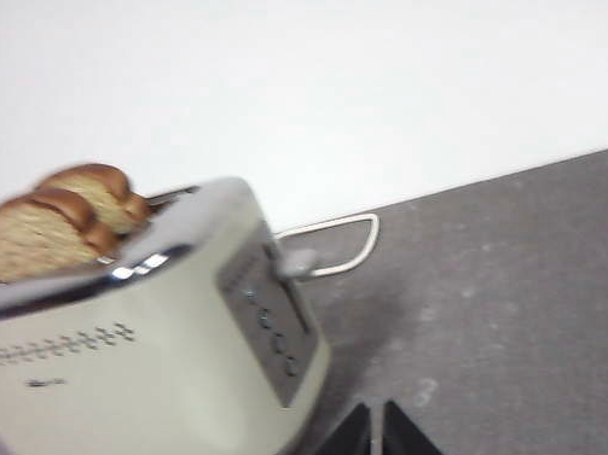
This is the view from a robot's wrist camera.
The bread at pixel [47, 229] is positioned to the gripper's left.
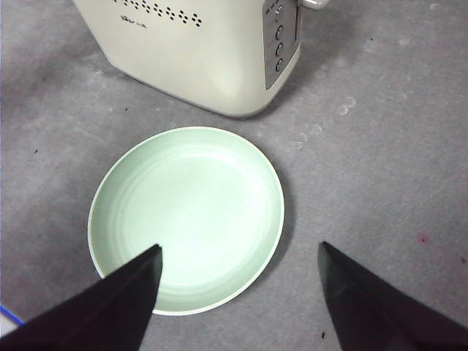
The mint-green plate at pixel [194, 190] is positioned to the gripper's left.
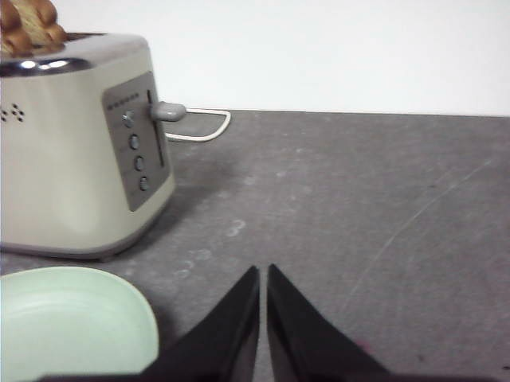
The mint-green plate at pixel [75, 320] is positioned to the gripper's left.
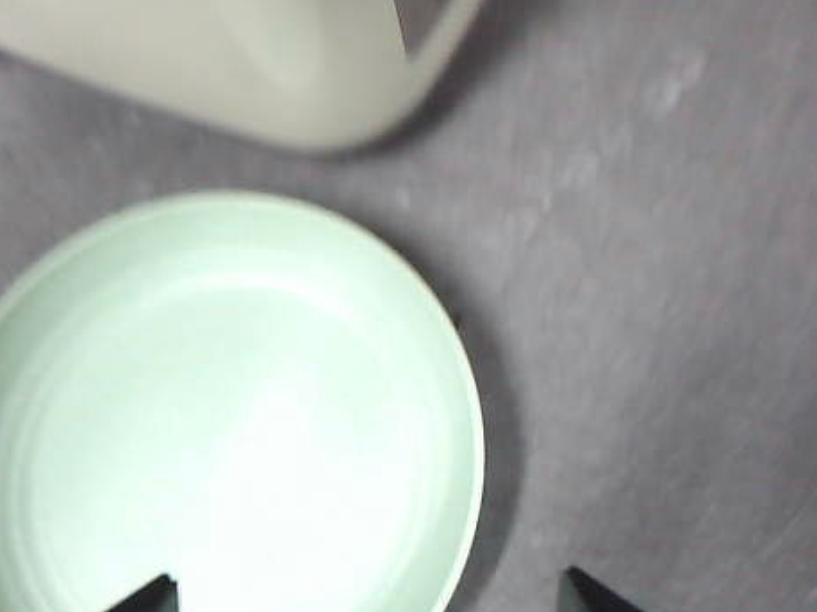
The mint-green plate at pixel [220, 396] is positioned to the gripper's left.
